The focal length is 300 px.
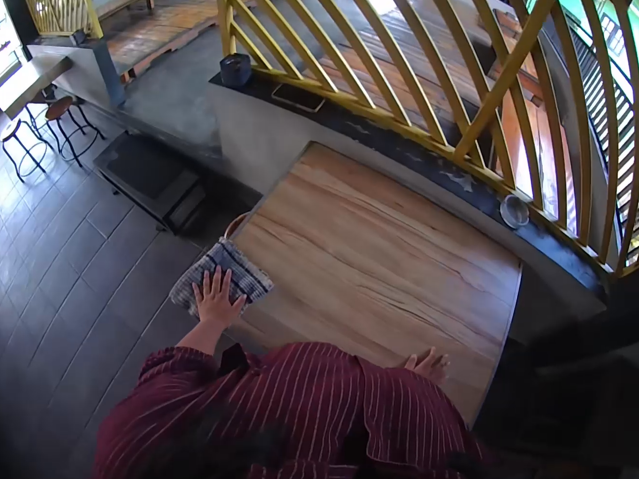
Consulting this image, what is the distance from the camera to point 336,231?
0.783 m

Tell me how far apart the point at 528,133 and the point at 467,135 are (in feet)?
0.635

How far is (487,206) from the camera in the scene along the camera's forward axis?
31.69 inches

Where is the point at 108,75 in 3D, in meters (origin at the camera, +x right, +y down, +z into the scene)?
(-1.366, -1.085, 1.347)

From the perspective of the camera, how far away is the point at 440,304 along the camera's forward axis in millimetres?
722

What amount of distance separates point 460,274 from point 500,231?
20.2 centimetres

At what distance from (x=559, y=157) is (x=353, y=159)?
2.167 feet

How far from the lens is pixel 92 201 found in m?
1.658

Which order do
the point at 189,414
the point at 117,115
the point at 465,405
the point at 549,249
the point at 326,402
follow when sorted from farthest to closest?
the point at 117,115 > the point at 549,249 > the point at 465,405 > the point at 326,402 > the point at 189,414

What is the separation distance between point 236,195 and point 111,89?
1.197 meters

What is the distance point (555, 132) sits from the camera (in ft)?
1.910

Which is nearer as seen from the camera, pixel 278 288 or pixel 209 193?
pixel 278 288

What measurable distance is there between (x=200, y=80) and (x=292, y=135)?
107.9 centimetres

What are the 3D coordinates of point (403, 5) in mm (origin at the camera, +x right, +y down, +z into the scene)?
(218, -581, 545)

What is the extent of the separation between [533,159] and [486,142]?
20.18 inches

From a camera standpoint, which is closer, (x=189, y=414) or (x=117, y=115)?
(x=189, y=414)

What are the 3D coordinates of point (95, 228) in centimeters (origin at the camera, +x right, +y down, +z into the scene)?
(-150.1, -6.9, 157.4)

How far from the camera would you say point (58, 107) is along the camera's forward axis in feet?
4.639

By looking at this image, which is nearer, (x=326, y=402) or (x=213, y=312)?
(x=326, y=402)

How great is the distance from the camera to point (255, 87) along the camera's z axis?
3.018 feet

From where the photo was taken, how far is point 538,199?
0.780m

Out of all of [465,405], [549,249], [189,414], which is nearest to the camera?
[189,414]

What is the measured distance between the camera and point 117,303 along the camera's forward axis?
131.1 centimetres
